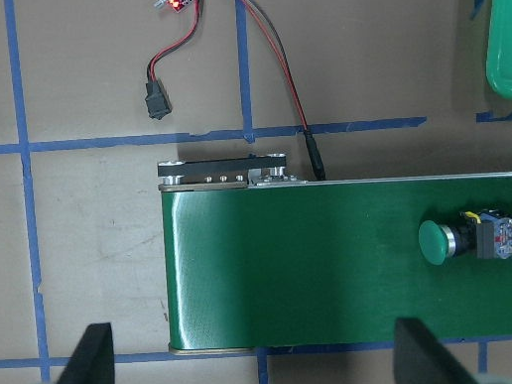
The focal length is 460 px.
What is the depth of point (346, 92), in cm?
47.6
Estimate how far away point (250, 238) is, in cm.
41.7
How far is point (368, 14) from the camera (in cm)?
46.9
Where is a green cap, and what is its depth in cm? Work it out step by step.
Pixel: (433, 240)
Opposite edges: (433, 222), (433, 264)
Apparent size = 264 - 222 = 42 px
Real size ≈ 3.8 cm
Distance from the camera = focal length * real size / apparent size = 460 * 3.8 / 42 = 41.6 cm
